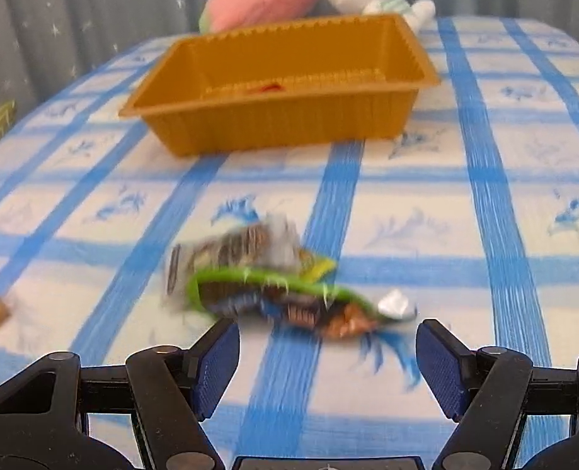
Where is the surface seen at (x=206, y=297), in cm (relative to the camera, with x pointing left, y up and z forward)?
(4.2, -3.2, 23.6)

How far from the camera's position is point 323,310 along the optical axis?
0.748ft

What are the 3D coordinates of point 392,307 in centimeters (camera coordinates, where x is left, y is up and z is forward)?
(-5.0, -3.5, 22.3)

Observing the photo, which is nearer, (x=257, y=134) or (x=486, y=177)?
(x=486, y=177)

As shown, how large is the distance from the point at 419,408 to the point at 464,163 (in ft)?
0.74

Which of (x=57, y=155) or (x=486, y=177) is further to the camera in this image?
(x=57, y=155)

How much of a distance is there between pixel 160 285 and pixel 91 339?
2.26 inches

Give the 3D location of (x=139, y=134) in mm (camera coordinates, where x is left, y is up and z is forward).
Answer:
(165, 108, 491)

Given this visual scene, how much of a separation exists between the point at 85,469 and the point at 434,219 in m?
0.28

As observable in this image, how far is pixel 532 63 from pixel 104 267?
54.3cm

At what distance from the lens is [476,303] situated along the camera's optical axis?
242mm

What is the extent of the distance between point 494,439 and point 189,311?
0.23 metres

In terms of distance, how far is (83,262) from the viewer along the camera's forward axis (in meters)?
0.32

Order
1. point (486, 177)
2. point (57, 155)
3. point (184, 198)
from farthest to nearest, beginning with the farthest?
point (57, 155) → point (184, 198) → point (486, 177)

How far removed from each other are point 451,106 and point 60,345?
0.40 m

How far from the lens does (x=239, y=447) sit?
0.20 meters

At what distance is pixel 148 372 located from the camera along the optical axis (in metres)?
0.09

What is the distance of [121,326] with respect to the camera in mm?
267

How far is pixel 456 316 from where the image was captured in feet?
0.78

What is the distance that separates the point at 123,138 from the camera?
48.8 centimetres

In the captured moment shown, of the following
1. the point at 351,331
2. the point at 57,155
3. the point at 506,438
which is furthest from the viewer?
the point at 57,155

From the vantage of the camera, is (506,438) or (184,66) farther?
(184,66)

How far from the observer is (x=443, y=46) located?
604mm
